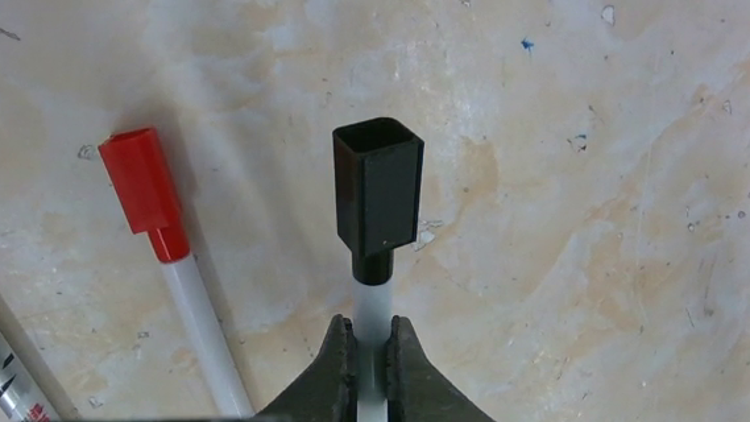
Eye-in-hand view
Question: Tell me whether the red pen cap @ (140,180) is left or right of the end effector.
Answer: Left.

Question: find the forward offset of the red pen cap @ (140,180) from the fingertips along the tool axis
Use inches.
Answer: Approximately 0.6 in.

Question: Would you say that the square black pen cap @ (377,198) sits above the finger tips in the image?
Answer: Yes.

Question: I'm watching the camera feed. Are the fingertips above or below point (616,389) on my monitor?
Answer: Above.

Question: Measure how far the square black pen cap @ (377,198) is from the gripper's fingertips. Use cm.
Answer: Approximately 6.7 cm.

